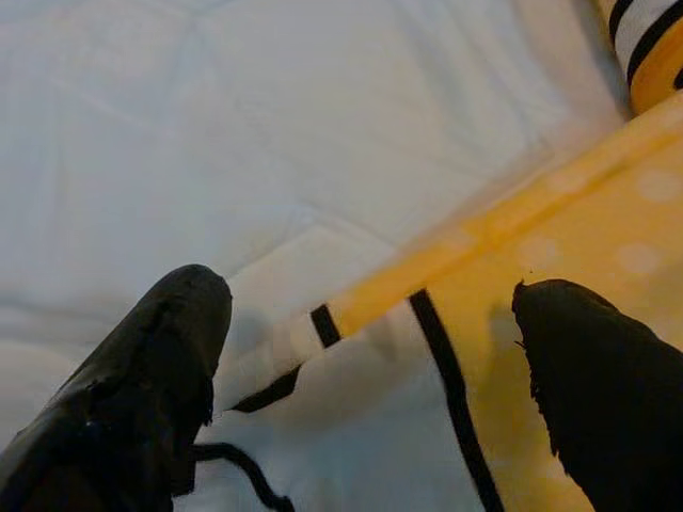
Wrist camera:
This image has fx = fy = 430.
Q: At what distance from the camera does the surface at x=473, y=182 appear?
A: roughly 16.2 cm
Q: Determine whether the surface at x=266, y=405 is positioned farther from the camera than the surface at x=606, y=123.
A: no
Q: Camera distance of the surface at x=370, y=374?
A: roughly 13.0 cm
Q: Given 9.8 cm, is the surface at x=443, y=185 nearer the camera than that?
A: no
